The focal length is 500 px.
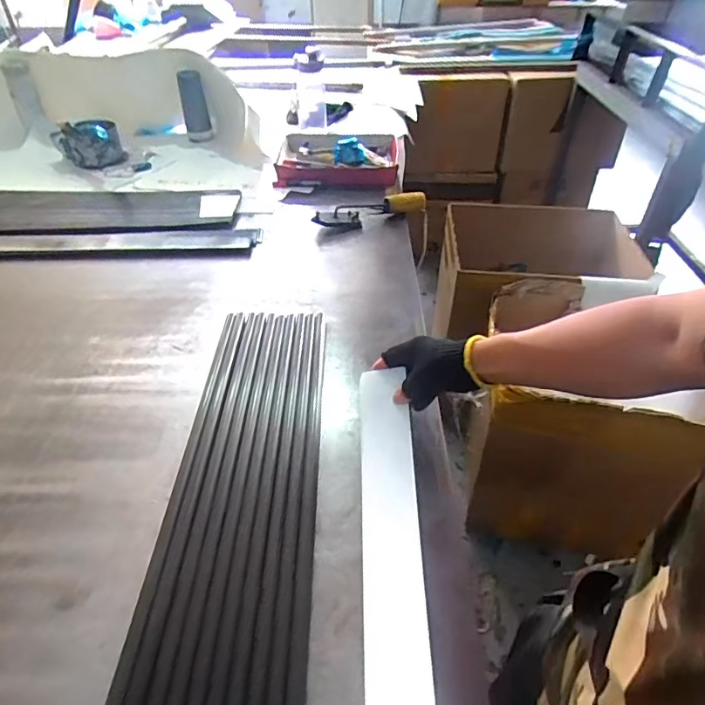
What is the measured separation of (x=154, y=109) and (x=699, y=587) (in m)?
1.784

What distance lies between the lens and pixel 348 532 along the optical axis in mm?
573

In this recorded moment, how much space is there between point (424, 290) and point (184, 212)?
142.9cm

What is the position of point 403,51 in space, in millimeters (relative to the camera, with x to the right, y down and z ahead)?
(251, -1485, 2460)

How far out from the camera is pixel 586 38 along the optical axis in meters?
1.767

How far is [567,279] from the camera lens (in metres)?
1.322

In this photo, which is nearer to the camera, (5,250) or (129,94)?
(5,250)

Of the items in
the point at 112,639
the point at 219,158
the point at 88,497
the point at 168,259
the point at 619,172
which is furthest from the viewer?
the point at 619,172

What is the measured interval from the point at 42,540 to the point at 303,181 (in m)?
0.981

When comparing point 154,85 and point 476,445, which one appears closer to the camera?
point 476,445

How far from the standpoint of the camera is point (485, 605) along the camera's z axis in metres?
1.307

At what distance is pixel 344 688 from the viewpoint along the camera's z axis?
1.495 ft

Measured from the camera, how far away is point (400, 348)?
2.195 feet

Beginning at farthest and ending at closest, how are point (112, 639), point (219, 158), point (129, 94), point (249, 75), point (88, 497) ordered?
point (249, 75), point (129, 94), point (219, 158), point (88, 497), point (112, 639)

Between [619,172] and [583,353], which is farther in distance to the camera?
[619,172]

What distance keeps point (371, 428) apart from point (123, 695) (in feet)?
1.237

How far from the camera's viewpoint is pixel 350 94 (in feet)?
5.878

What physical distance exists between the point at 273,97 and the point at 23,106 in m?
0.816

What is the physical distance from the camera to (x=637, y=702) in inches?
11.12

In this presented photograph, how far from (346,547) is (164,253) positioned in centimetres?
73.4

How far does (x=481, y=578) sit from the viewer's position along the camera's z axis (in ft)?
4.445

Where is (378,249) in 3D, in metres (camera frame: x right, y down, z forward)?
(0.054, -0.217, 1.046)

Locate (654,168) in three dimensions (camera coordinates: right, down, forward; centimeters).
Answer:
(133.2, -80.9, 220.0)
